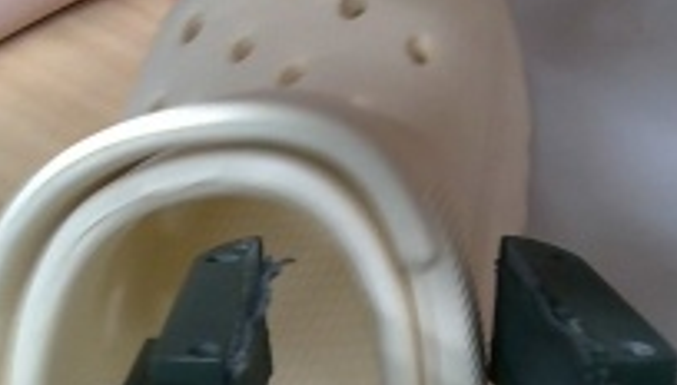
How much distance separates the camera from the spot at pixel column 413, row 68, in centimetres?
about 14.7 centimetres
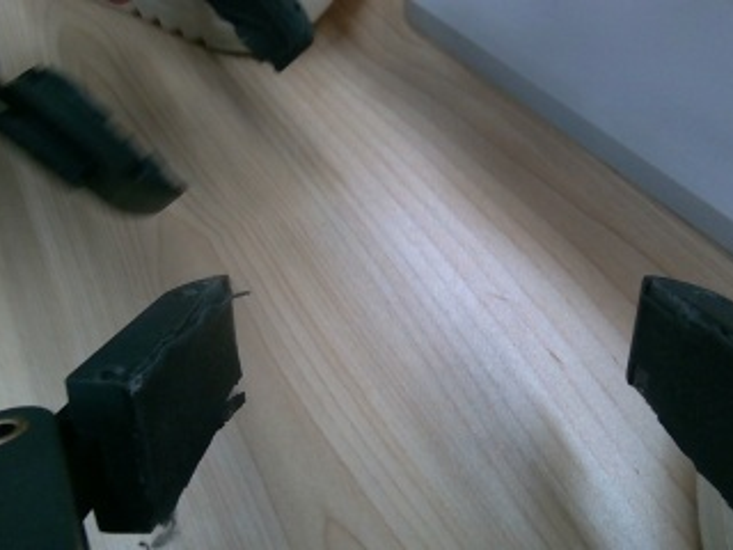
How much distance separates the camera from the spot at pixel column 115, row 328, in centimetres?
about 17.8 centimetres
